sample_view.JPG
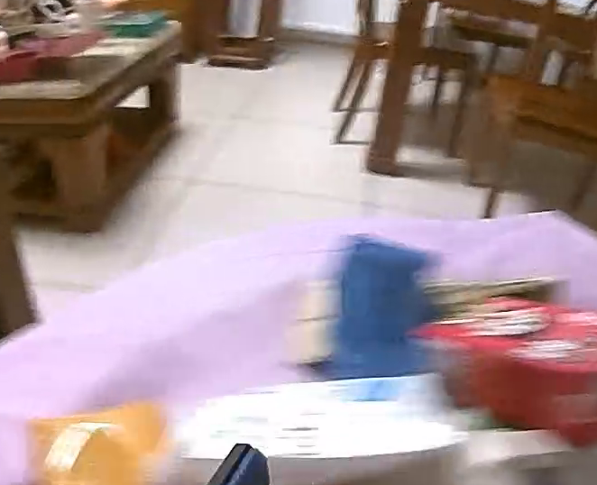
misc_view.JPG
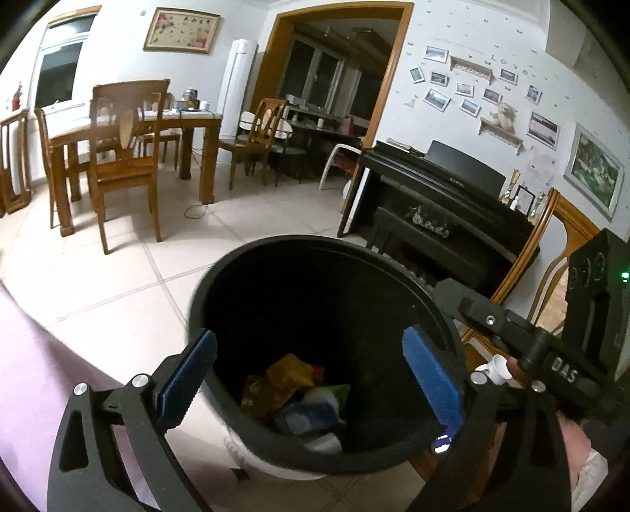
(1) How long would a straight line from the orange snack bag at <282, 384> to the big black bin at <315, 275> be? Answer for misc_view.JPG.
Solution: ~0.19m.
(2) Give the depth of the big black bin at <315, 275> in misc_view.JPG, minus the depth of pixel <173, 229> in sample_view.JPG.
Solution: -1.38m.
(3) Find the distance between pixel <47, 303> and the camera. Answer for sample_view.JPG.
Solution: ~1.42m.
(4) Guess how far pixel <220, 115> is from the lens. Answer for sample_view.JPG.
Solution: ~2.50m.
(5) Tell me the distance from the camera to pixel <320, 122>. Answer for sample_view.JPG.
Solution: ~2.50m.
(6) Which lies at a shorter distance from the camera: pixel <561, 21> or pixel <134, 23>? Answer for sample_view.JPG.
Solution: Pixel <561, 21>.
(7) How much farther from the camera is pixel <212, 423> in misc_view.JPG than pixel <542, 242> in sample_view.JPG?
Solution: 0.26m.
